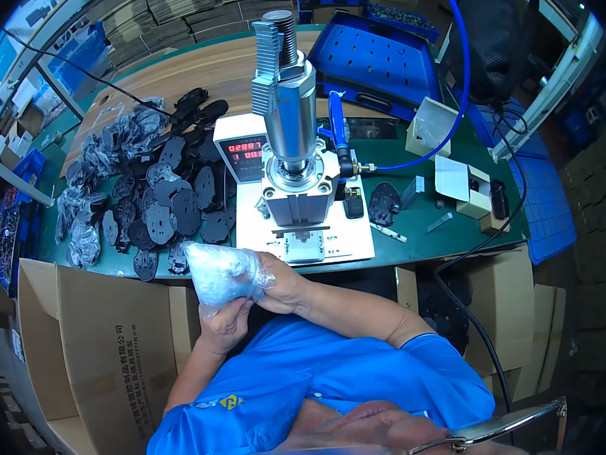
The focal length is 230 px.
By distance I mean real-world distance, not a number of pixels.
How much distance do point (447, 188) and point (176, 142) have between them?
2.405ft

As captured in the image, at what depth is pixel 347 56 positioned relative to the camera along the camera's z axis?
698mm

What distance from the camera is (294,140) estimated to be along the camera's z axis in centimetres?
15.3

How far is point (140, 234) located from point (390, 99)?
779mm

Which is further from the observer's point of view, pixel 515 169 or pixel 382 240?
pixel 515 169

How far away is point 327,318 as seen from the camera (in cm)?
36.4

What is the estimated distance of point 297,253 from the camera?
47.3cm

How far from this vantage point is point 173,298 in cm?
62.4

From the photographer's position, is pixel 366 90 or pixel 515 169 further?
pixel 515 169

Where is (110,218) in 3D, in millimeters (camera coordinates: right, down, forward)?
(-607, -28, 546)

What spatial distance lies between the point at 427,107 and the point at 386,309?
0.52m

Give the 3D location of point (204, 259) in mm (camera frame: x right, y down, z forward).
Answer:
(-125, 40, 278)

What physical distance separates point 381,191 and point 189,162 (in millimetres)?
521

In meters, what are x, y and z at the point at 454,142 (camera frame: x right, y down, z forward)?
(0.508, -0.283, 0.625)

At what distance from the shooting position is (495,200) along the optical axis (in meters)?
0.48

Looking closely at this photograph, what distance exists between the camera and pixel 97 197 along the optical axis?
22.32 inches

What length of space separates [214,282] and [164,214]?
34.9 cm

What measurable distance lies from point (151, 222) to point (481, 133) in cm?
114.5

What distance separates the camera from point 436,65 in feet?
2.01

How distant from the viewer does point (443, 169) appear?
0.52 meters
